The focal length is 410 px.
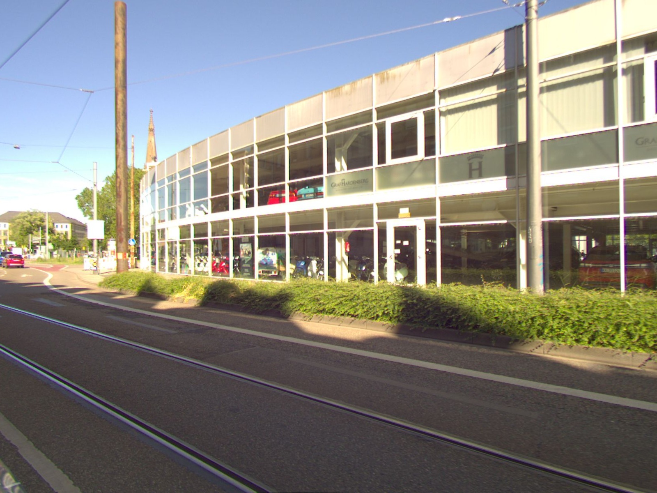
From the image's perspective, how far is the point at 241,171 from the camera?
23.7 metres

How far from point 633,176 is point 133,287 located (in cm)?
1568

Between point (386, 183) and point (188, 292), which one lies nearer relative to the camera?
point (188, 292)

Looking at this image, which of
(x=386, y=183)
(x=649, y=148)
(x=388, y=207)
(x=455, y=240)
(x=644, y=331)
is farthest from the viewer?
(x=455, y=240)

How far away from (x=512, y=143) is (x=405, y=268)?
19.4ft

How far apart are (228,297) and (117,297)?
4.62 metres

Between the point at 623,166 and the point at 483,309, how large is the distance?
5.71m

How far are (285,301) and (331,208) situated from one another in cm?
711

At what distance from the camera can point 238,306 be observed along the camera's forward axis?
10.3m

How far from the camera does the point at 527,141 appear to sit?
1089 cm

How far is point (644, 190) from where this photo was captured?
1037 cm

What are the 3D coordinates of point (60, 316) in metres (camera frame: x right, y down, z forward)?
(-6.01, 1.53, 8.85)

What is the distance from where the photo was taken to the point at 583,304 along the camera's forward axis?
20.2 ft

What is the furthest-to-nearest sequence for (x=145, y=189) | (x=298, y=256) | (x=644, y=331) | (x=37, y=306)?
(x=145, y=189)
(x=298, y=256)
(x=37, y=306)
(x=644, y=331)

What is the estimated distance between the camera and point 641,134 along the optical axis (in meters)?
9.52

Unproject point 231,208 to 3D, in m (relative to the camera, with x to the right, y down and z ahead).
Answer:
(-4.61, -1.77, 19.18)

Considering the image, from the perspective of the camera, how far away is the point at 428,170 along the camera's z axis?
41.4 feet

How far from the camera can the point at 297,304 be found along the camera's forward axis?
9194 mm

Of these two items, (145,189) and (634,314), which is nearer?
(634,314)

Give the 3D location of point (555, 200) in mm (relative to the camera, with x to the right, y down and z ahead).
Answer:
(6117, -1217, 11489)

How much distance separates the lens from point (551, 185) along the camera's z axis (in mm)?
11096

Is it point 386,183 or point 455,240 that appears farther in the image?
point 455,240

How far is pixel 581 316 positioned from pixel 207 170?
816 inches
